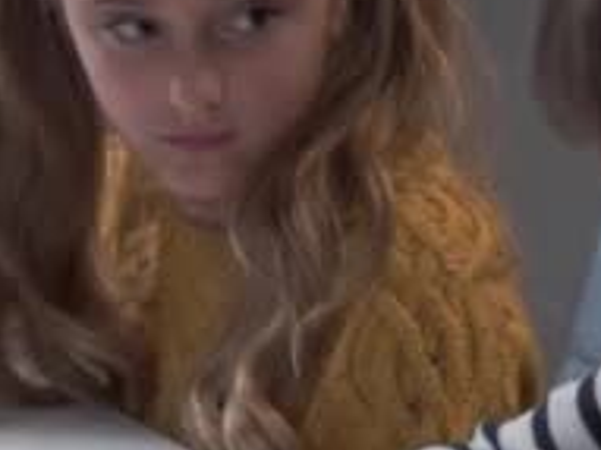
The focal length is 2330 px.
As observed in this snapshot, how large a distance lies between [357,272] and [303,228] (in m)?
0.04

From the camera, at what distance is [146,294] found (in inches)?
56.3

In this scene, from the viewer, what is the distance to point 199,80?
1.26m

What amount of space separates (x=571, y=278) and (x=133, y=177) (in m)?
1.24

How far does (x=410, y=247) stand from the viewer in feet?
4.35

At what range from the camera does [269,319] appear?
132 centimetres

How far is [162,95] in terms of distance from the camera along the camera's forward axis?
4.18 feet

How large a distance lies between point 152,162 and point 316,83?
4.3 inches

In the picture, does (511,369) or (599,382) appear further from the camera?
(511,369)

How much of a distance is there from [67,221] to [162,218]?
6cm

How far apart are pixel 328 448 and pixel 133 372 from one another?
0.53 feet

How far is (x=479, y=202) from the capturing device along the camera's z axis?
1.40 meters

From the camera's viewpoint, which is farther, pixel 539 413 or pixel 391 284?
pixel 391 284

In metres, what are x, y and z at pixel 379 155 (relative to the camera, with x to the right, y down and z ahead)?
(0.05, -0.04, 1.35)

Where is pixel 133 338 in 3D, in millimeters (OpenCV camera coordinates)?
(-102, 69, 1414)

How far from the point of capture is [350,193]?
133 cm

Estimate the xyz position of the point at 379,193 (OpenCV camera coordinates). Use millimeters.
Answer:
(45, -18, 1329)

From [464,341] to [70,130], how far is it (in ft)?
0.96

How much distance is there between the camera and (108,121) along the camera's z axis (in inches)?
55.0

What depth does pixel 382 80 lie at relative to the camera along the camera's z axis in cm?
136
